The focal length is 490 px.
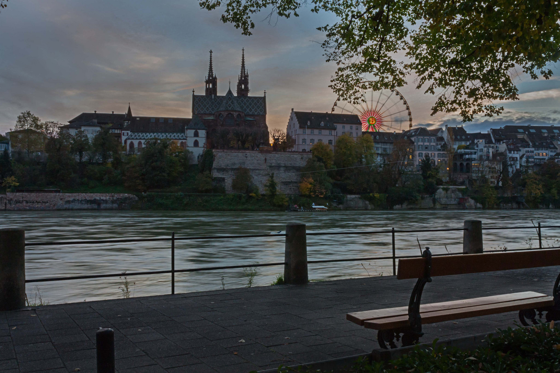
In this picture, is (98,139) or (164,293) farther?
(98,139)

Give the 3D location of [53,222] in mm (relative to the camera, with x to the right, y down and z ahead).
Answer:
(-18575, 2990, 39969)

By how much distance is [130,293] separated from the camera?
11125 mm

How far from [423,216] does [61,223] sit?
3507 cm

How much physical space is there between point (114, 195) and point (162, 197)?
7.19 metres

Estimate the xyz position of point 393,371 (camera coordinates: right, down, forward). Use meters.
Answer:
(0.70, 1.14, 3.00)

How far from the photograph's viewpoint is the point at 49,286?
1316 cm

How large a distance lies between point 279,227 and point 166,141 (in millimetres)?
43412

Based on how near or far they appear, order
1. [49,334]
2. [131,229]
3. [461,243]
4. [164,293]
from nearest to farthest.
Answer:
[49,334] < [164,293] < [461,243] < [131,229]

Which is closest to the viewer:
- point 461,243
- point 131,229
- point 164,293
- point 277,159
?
point 164,293

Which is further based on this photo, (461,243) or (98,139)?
(98,139)

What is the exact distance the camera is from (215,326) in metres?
4.79

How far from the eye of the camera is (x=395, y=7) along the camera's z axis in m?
11.3

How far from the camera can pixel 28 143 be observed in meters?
79.0

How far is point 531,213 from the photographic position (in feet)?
187

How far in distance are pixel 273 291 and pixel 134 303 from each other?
6.05ft

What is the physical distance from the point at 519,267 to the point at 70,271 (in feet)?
49.4

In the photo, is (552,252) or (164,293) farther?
(164,293)

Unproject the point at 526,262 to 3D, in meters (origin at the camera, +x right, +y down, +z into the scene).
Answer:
(2.21, 0.68, 4.37)

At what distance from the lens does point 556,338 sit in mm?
3512

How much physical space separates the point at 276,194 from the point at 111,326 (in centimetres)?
6403

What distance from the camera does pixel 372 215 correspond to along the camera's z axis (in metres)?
54.3

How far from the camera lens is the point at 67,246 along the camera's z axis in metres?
24.0
